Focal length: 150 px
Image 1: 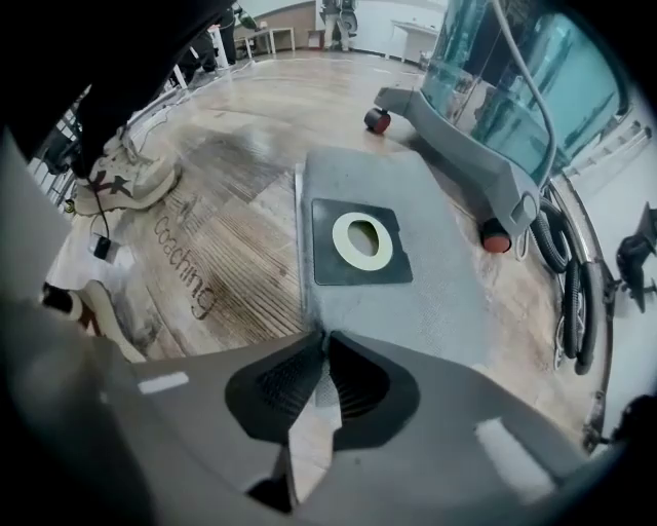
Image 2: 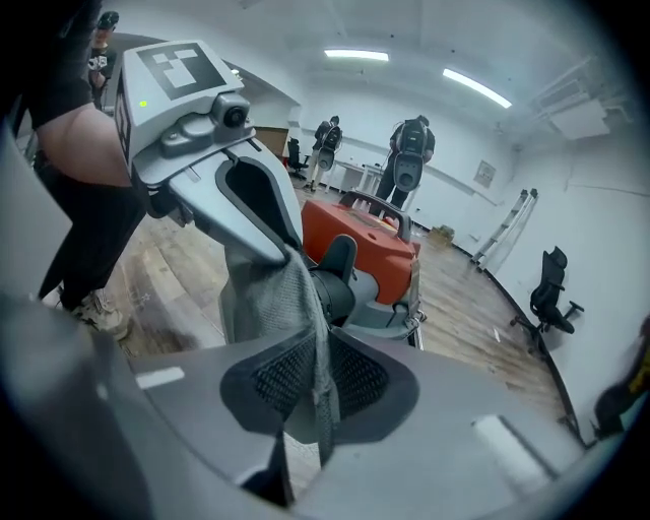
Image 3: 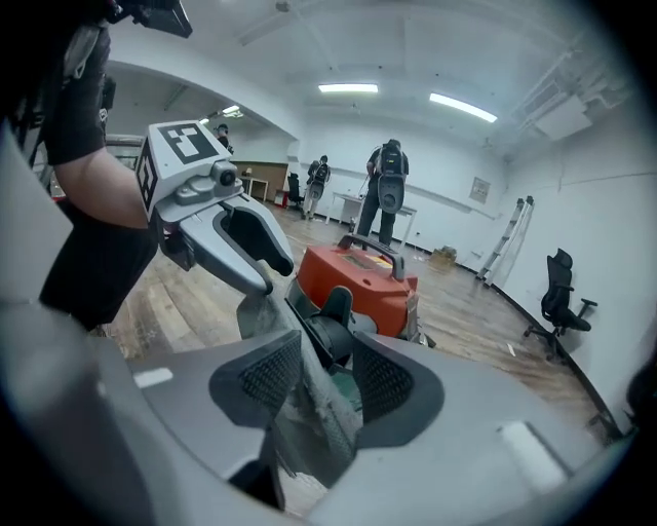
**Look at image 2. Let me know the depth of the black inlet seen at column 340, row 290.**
0.160 metres.

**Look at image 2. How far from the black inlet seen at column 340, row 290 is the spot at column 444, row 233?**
4.281 metres.

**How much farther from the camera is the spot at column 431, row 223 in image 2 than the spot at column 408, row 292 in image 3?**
3.407 metres.

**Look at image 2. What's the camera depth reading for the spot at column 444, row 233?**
3.252 metres.

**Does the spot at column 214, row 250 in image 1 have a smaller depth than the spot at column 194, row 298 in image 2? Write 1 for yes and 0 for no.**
1

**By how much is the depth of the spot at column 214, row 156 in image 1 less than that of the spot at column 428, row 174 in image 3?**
3.089 metres.

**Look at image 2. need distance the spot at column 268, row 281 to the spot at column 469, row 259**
4.867 metres.

